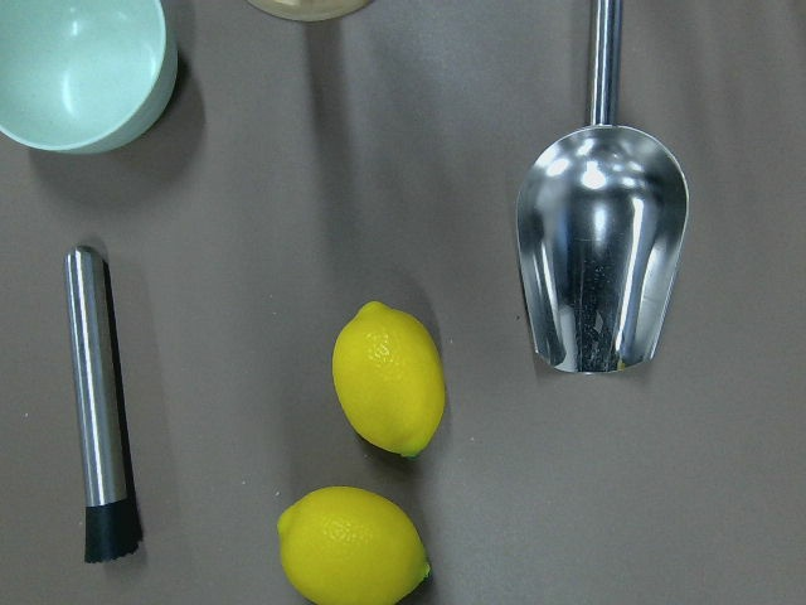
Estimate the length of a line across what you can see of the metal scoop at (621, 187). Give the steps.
Real size ≈ 9.2 cm
Endpoints: (523, 187), (686, 187)
Apparent size = 686 - 523 = 163 px
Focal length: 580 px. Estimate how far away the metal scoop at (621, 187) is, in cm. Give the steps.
Distance from the camera = focal length * real size / apparent size = 580 * 9.2 / 163 = 32.7 cm
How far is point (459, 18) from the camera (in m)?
0.393
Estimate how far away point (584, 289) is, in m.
0.349
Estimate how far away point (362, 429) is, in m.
0.333
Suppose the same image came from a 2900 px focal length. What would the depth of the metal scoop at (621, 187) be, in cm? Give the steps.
Distance from the camera = focal length * real size / apparent size = 2900 * 9.2 / 163 = 163.7 cm
